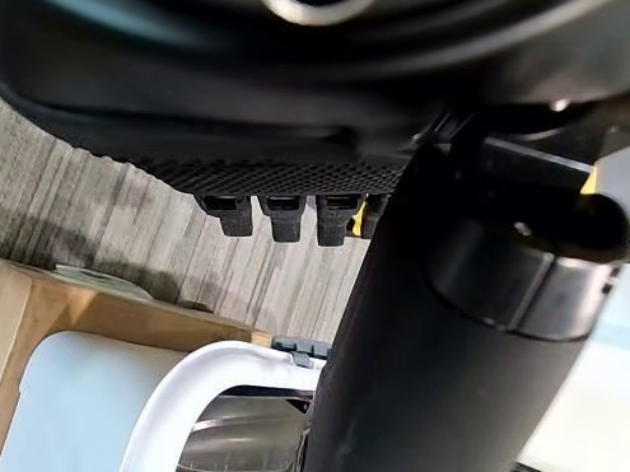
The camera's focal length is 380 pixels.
**From where this photo was taken, how far away is the spot at (x=358, y=80) in centimetres? Answer in JSON.**
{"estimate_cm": 5.2}

**From where this photo was taken, how far away is the spot at (x=523, y=83) in centimetres? Answer in JSON.**
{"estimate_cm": 5.2}

**From where this photo was taken, how far away is the spot at (x=391, y=280) in centimetres? Answer in JSON.**
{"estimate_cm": 6.8}

**From where this photo was taken, how far away is the spot at (x=424, y=353) in centimetres? Answer in JSON.**
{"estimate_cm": 6.6}

**From where this photo was taken, how far away is the spot at (x=215, y=210) in centimetres? Answer in JSON.**
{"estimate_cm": 15.8}

